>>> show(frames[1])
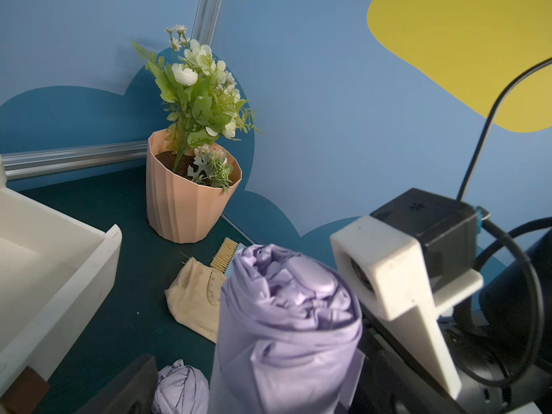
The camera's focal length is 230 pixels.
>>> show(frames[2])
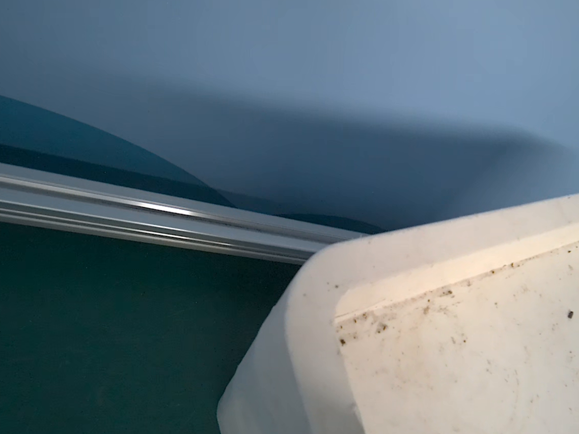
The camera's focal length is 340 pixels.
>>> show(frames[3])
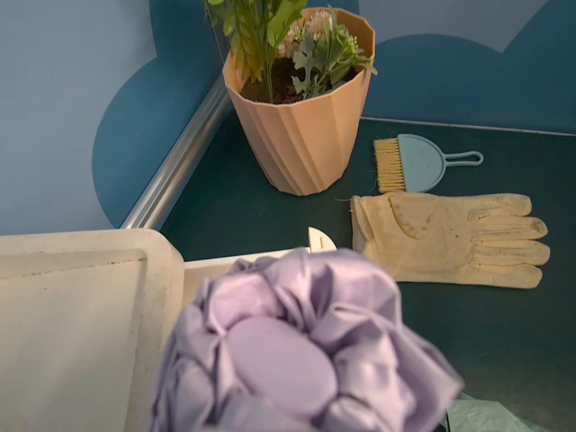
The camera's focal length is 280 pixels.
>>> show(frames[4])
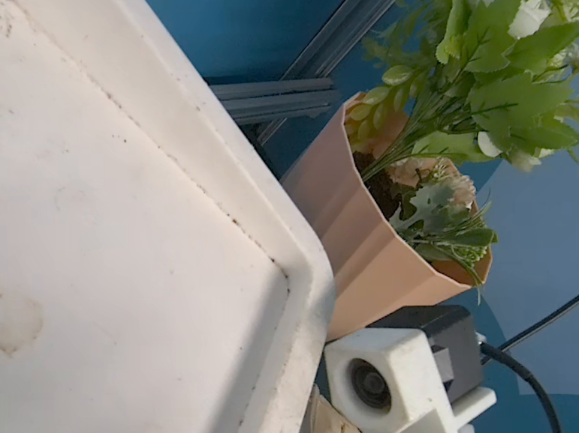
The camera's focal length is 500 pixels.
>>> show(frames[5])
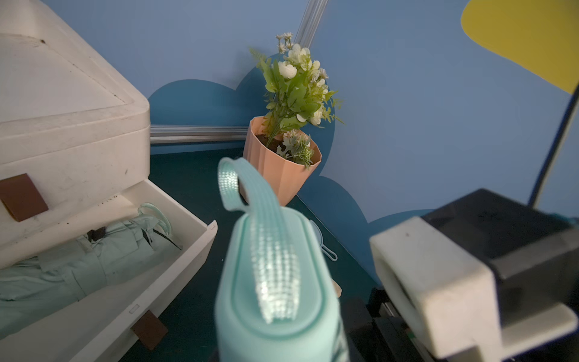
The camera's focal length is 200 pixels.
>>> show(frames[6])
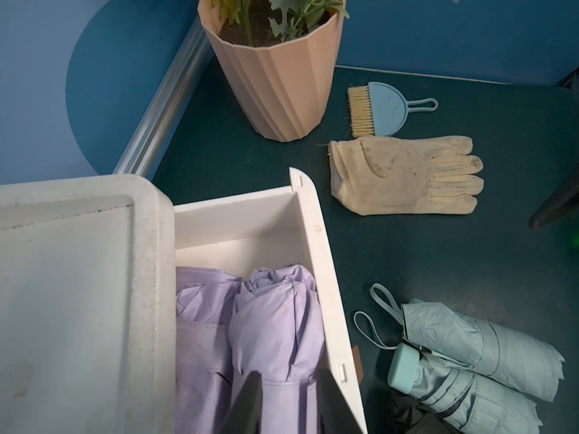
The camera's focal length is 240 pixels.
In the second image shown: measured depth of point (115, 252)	368 mm
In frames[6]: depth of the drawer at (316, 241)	167 mm
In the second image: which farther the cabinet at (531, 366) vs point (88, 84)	Point (88, 84)
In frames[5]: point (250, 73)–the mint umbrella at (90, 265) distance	550 mm
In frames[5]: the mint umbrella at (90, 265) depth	210 mm
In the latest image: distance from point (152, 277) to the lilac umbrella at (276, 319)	79 mm
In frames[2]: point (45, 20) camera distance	249 mm
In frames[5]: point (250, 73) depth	578 mm
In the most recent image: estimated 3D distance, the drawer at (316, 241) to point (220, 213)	79 mm
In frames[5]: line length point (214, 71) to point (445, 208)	583 mm
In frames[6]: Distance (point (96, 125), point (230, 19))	239 mm
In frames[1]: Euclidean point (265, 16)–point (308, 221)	446 mm
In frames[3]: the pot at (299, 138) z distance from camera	375 mm
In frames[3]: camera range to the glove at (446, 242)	415 mm
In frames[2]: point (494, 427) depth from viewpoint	121 mm
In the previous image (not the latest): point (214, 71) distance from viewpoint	514 mm
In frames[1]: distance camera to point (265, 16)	526 mm
